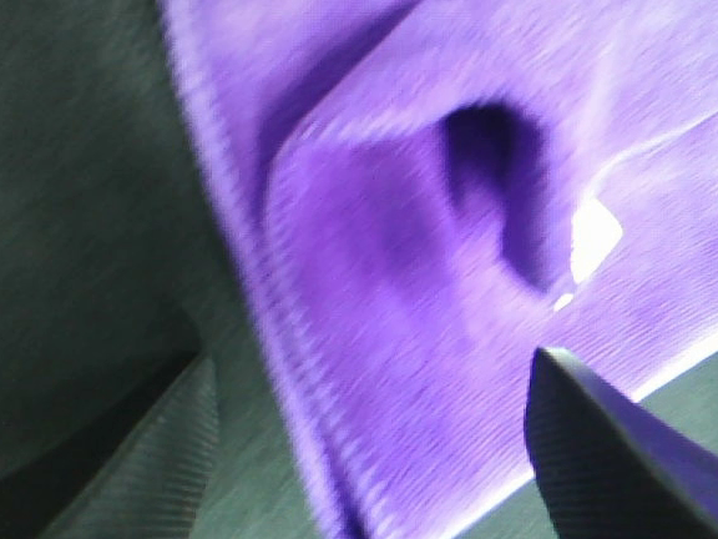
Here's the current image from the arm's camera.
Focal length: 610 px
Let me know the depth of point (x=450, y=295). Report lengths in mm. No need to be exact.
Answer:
about 134 mm
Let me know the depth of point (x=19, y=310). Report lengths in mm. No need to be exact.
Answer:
about 101 mm
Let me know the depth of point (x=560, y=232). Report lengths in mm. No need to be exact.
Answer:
about 121 mm
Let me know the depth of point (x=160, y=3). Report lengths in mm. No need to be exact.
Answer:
about 100 mm
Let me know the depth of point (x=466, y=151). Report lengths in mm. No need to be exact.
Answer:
about 125 mm
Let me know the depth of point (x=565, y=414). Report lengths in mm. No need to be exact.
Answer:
about 102 mm
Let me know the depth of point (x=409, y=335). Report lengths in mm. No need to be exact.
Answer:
about 131 mm
